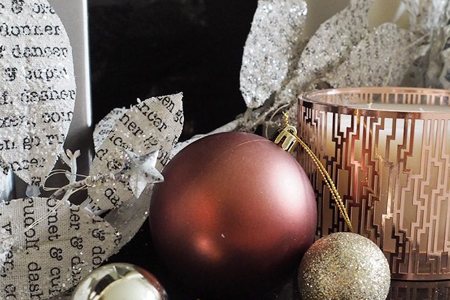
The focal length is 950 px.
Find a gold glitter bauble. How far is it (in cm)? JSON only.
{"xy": [344, 277], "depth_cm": 42.0}
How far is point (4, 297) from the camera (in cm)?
43.0
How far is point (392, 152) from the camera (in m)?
0.470
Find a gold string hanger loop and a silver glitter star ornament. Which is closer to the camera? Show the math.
Gold string hanger loop: pixel (318, 164), depth ≈ 48.0 cm
Silver glitter star ornament: pixel (142, 170), depth ≈ 42.9 cm
Comparison: 42.9 < 48.0
Closer: silver glitter star ornament
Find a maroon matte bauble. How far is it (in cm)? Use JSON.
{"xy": [233, 215], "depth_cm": 42.3}
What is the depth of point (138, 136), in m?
0.473
